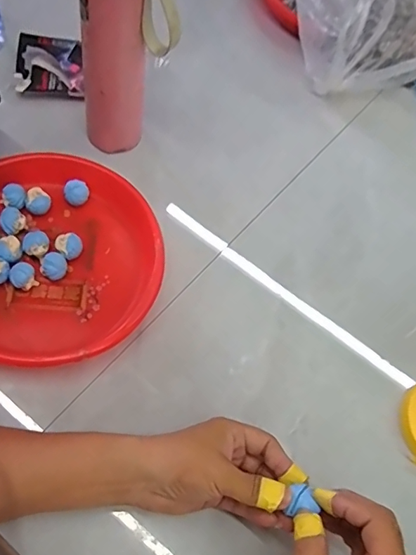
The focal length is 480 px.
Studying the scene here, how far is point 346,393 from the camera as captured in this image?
494 millimetres

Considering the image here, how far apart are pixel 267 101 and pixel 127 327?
39.2 centimetres

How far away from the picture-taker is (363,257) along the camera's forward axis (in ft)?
1.914

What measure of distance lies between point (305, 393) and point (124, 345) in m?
0.189

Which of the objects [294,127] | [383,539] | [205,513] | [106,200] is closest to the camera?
[383,539]

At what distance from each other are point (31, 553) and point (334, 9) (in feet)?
2.342

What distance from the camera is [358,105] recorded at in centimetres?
70.2

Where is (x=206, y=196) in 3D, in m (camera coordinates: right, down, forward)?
(-0.009, -0.088, 0.600)

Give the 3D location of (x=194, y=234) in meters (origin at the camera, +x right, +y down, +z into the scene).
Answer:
(-0.021, -0.041, 0.563)

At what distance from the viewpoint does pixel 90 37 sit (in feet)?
1.630

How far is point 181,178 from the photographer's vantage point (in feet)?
1.998

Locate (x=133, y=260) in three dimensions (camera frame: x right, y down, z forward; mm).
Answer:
(-83, -13, 514)

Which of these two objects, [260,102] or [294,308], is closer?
[294,308]

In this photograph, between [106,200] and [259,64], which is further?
[259,64]

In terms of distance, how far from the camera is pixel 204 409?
0.460 m

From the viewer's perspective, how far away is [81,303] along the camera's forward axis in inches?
19.31

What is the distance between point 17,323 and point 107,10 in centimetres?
30.5

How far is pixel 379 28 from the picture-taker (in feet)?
2.306

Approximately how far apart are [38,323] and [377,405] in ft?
1.150

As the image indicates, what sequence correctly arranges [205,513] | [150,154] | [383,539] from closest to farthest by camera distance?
[383,539], [205,513], [150,154]

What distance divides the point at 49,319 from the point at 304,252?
0.966 feet

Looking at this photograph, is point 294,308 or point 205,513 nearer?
point 205,513

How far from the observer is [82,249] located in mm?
516
